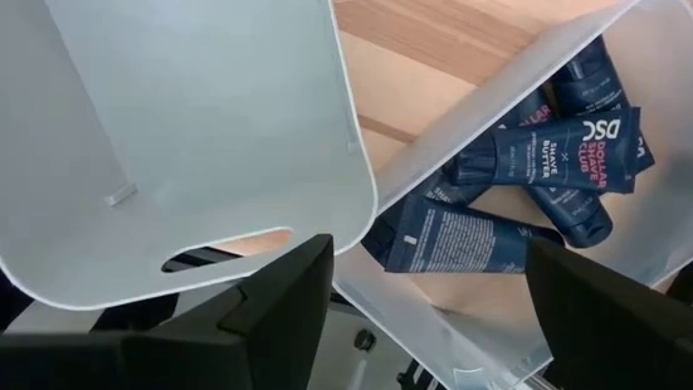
the navy tube at (454,238) camera range: 21.7 cm
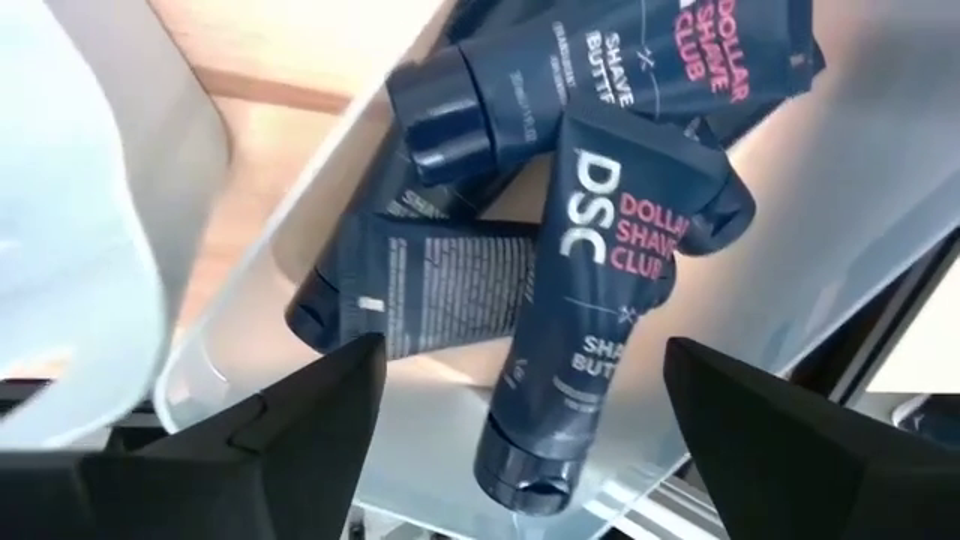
the translucent white plastic bin at (848,164) camera range: 14.9 cm
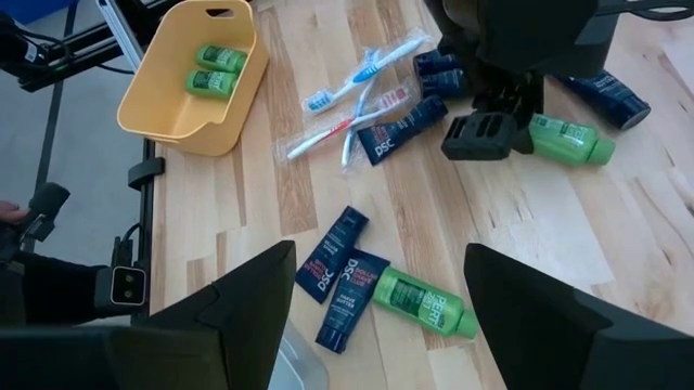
the cap at (603,150) camera range: 32.4 cm
